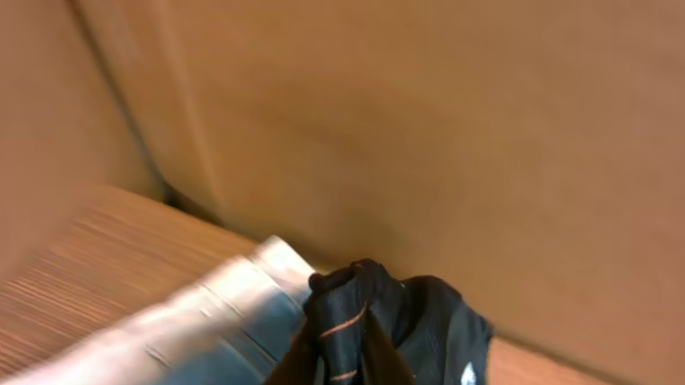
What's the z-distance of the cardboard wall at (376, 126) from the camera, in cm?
21.0
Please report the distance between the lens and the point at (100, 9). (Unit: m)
0.229
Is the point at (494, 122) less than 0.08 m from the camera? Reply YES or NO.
NO
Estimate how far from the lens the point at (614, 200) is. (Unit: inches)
7.4
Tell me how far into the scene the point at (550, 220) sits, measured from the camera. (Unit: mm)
212
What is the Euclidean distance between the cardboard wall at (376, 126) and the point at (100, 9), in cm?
18.8
